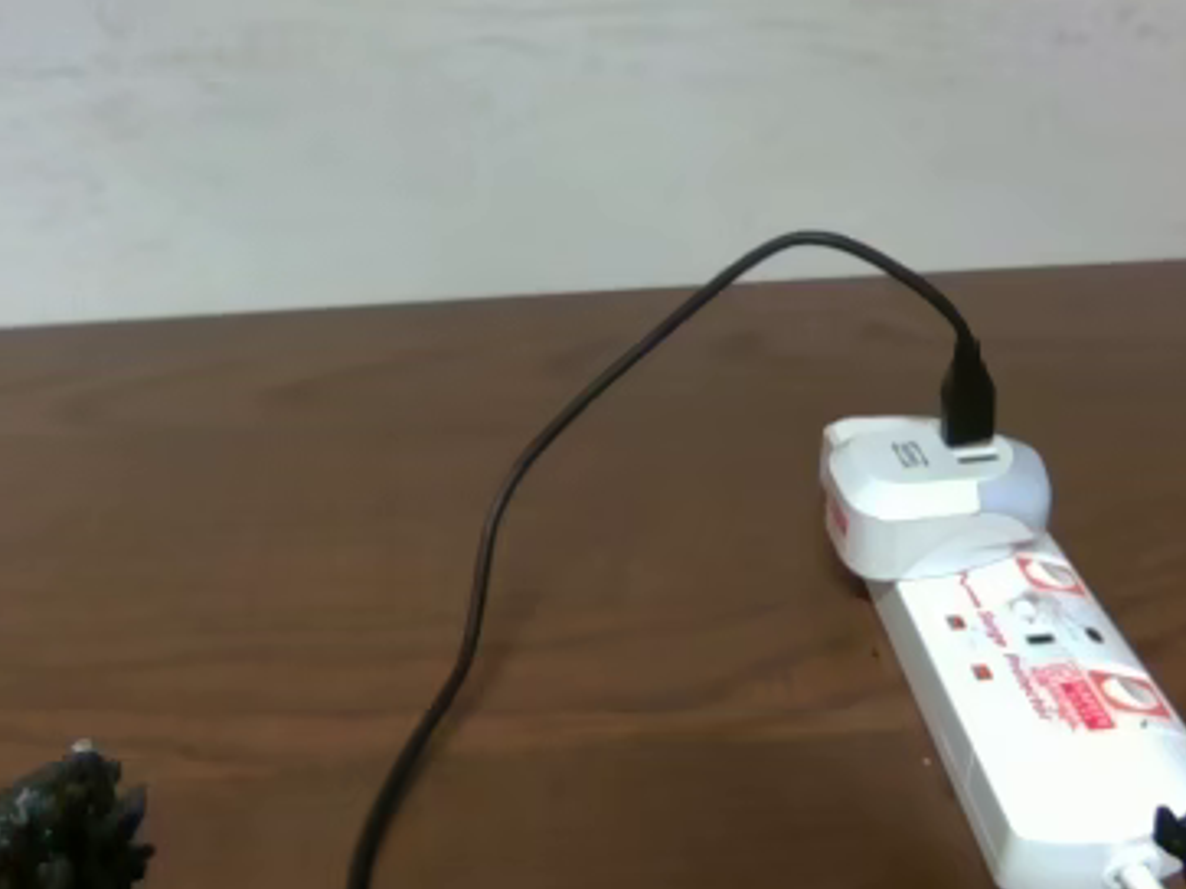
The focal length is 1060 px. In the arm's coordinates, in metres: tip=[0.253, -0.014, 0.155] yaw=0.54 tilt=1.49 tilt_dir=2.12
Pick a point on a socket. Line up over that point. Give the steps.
Socket: at (1030, 704)
Where the gripper would land: below the image
Error right in the image ≈ 0.106 m
Error up in the image ≈ 0.161 m
Image right, in the arm's axes = (cos(yaw), sin(yaw)) = (cos(0.54), sin(0.54)) = (0.858, 0.514)
Image up, in the arm's axes = (-sin(yaw), cos(yaw)) = (-0.514, 0.858)
Move = error right × image right + error up × image up = 0.106 × (0.858, 0.514) + 0.161 × (-0.514, 0.858) = (0.008, 0.193) m
New position = tip + move = (0.253, -0.014) + (0.008, 0.193) = (0.261, 0.179) m
Distance to move = √(0.008² + 0.193²) = 0.193 m
Lined up to begin with (within 0.02 m)? 0.193 ≥ 0.02, so no
